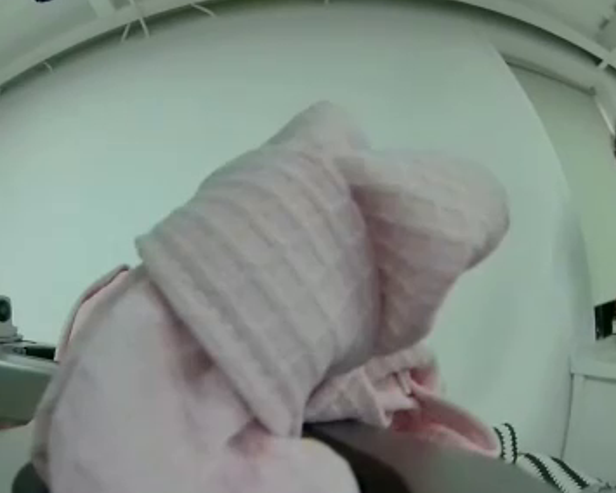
> Which is closer: the spot at 365,68, the spot at 104,157?
1: the spot at 104,157
2: the spot at 365,68
1
> Work out how far the spot at 236,110 is from the spot at 368,72.
1: 58.7 centimetres
2: 33.1 centimetres
1
> Checking: how far is the spot at 127,249 from my camera right now?
1: 80.4 centimetres
2: 43.3 centimetres
3: 23.3 centimetres
4: 149.2 centimetres
1
> The spot at 368,72 or the spot at 75,195: which one is nearer the camera?
1: the spot at 75,195
2: the spot at 368,72
1
> What is the depth value of the spot at 158,108?
1: 92.7 centimetres
2: 168.7 centimetres
3: 307.1 centimetres
1
> Find the depth of the spot at 236,110.
1: 169.8 centimetres
2: 95.8 centimetres
2
